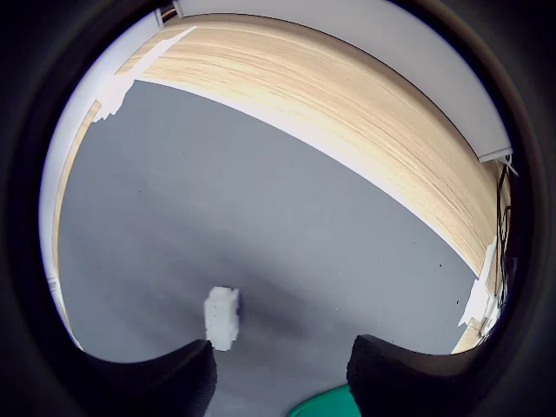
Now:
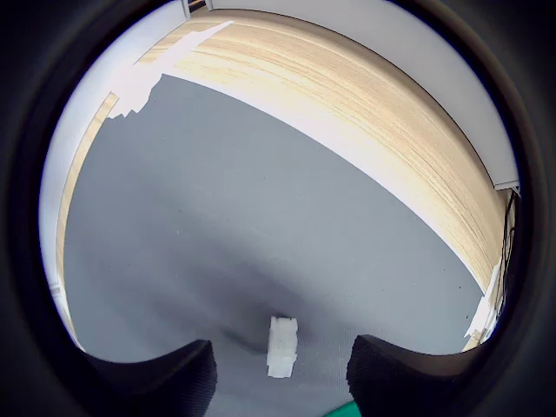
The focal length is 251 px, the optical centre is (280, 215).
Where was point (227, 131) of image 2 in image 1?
[182, 124]
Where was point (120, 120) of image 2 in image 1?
[102, 123]
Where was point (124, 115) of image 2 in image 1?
[104, 118]
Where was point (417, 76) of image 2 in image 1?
[381, 53]
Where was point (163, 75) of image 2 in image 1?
[135, 80]
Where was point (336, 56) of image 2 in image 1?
[292, 43]
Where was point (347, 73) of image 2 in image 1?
[300, 57]
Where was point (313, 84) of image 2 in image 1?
[264, 71]
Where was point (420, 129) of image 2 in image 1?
[382, 102]
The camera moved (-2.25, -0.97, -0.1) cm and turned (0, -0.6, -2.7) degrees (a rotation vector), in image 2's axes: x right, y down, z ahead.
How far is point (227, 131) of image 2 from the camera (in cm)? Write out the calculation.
In image 1: (182, 124)
Lens distortion: too large to triangulate
Estimated depth ≈ 11.4 cm
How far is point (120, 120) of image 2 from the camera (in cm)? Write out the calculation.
In image 1: (102, 123)
Lens distortion: too large to triangulate
Estimated depth ≈ 11.4 cm
